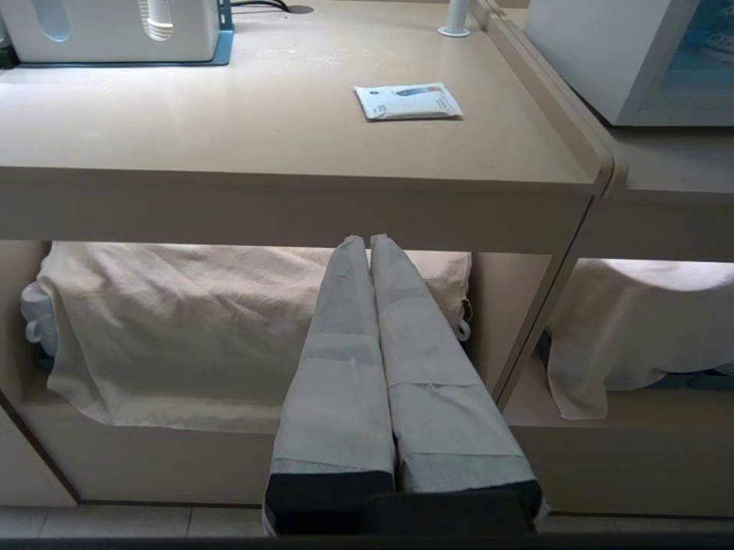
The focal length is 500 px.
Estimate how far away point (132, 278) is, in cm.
86.1
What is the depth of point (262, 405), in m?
0.890
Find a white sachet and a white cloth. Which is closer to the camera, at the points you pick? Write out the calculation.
White sachet: at (421, 100), depth ≈ 65.4 cm
White cloth: at (652, 318), depth ≈ 82.2 cm
Depths: 65.4 < 82.2
Answer: white sachet
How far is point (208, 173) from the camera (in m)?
0.523
